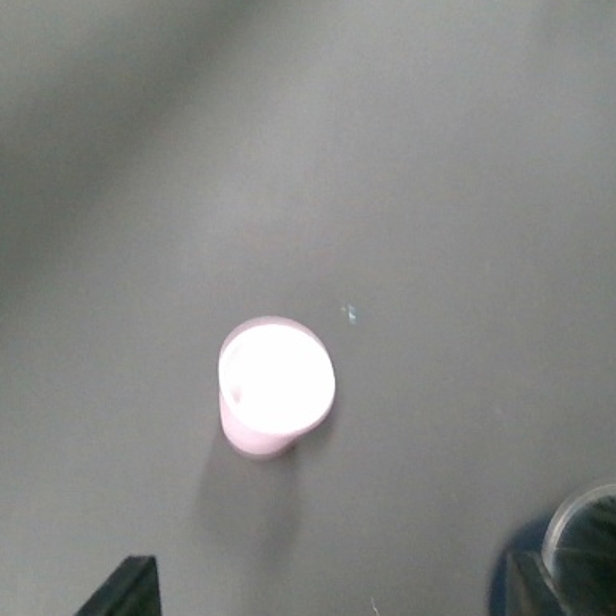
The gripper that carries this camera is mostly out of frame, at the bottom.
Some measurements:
Is the cup located at (277, 372) right of the gripper or left of it? Left.
In the wrist cam view, is the cup located at (277, 372) up or down from where the gripper points, and by how much (cm)? 3.5 cm up.
how far in front of the tool tip is the cup located at (277, 372), along the approach
[cm] 24.5 cm.
